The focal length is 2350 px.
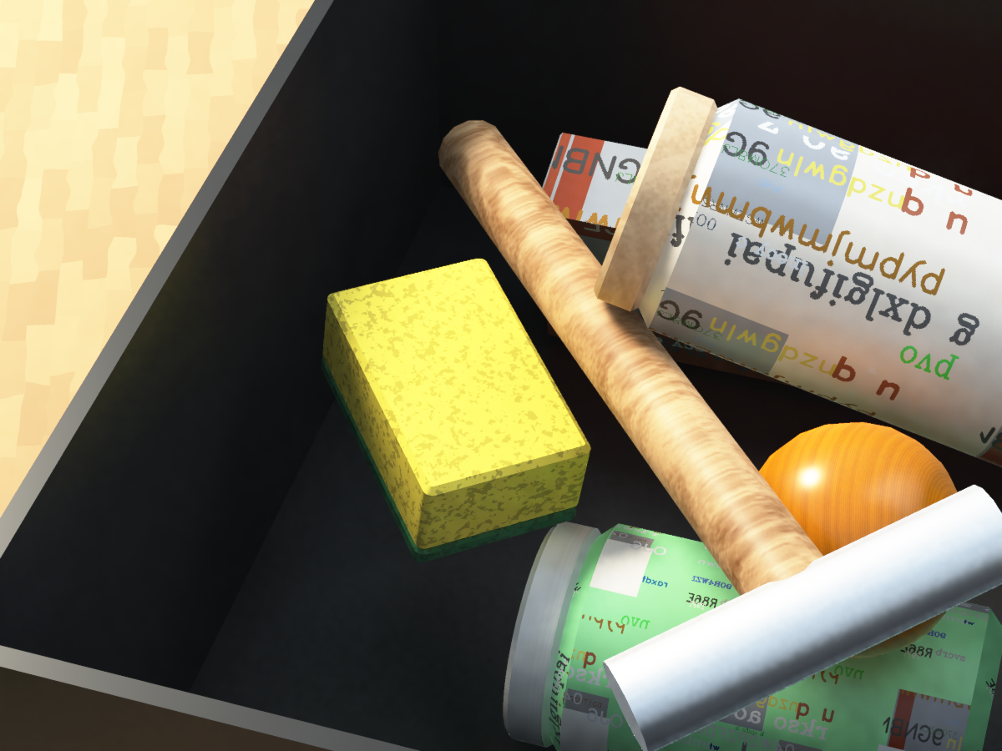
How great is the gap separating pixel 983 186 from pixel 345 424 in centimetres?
25.7

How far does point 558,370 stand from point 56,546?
0.293 m

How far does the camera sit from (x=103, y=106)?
3.327 feet

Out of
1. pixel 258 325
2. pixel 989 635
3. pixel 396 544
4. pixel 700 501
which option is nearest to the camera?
pixel 700 501

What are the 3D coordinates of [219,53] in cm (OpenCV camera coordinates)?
(-12.5, -14.3, 104.1)

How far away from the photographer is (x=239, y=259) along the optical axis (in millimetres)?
744

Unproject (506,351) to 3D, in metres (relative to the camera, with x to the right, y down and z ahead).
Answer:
(0.002, -0.008, 0.745)

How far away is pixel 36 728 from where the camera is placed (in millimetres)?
599

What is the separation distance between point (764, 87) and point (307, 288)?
19.6cm

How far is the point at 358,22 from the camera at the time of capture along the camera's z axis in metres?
0.815

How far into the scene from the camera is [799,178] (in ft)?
2.257

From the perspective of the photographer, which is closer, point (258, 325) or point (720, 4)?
point (258, 325)

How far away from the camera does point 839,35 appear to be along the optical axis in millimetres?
862

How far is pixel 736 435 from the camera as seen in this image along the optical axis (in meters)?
0.871

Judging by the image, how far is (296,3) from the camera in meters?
1.067

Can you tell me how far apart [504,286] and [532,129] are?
0.211 ft

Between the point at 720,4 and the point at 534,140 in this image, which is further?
the point at 534,140

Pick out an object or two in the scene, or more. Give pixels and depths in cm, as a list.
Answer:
- sponge (452, 409): 72.7 cm
